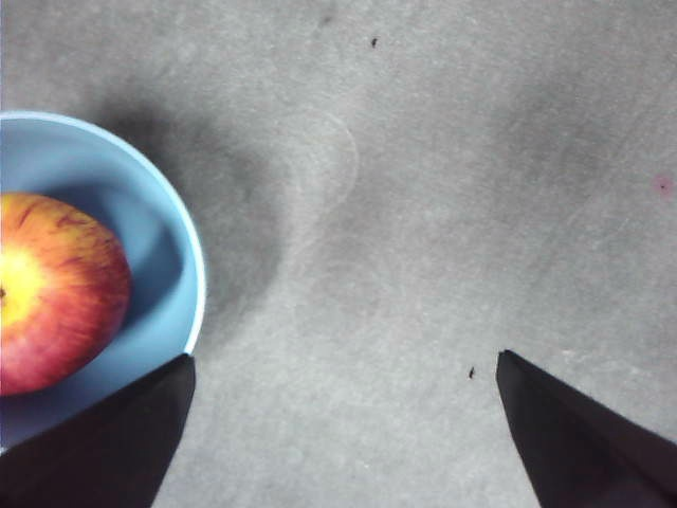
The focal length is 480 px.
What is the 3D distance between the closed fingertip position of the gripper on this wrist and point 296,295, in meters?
0.108

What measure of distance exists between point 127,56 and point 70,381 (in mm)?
145

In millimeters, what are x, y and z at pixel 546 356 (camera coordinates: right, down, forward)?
(98, 51, 236)

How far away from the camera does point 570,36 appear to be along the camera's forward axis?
234 mm

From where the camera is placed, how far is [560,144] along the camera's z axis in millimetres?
234

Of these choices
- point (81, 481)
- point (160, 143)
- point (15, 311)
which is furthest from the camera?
point (160, 143)

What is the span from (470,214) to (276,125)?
0.336 feet

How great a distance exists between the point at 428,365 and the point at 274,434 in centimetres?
8.1

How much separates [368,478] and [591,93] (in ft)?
0.713

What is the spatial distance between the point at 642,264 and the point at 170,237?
0.747 ft

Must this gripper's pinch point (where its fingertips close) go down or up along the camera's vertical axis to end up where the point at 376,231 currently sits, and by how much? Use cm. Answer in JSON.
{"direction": "up", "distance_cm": 4.0}

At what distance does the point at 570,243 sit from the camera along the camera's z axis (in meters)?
0.236

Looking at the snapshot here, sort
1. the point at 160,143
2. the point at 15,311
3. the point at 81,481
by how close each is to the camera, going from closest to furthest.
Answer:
the point at 81,481, the point at 15,311, the point at 160,143

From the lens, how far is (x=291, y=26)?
0.225 meters

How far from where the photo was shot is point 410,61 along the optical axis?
0.229 metres

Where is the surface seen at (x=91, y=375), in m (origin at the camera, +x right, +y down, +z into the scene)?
(-0.108, 0.052, 0.202)

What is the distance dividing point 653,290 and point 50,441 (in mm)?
258

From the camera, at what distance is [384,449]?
0.761 feet

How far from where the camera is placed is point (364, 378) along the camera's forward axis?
231mm

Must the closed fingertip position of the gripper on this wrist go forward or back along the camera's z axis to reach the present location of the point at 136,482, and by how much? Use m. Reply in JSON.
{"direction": "back", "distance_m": 0.028}

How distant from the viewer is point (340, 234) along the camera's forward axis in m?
0.228

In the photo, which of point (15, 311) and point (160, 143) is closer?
point (15, 311)

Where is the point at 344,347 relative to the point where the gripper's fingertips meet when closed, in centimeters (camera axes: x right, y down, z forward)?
(-0.2, 1.6, 10.6)

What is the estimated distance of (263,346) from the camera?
0.227 meters

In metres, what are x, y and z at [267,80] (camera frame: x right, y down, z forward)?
(-0.038, -0.081, 0.225)

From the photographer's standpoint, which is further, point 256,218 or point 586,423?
point 256,218

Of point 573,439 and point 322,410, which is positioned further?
point 322,410
